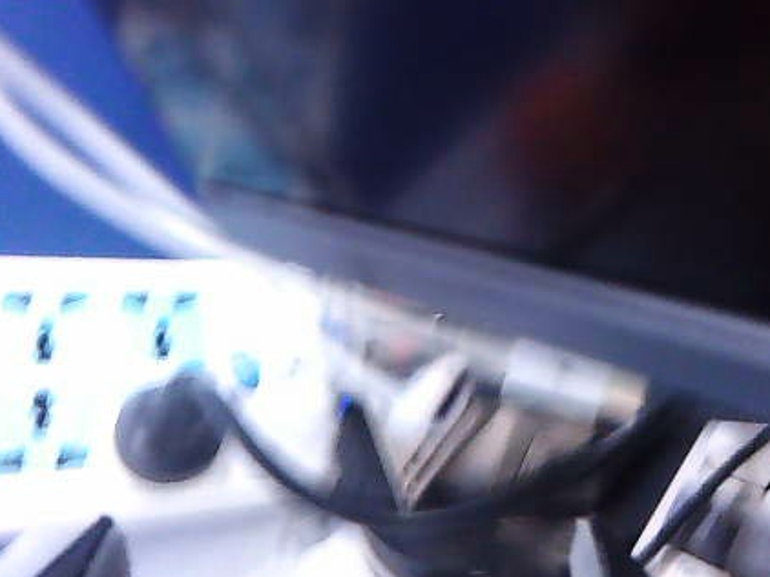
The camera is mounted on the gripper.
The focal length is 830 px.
Give me the side offset to the black plug at (166,428), measured from the fingertips. Use centimetres. 9.0 left
Figure out the distance from the fingertips to the white power strip at (35,367). Use centimetres. Just the number. 26.3
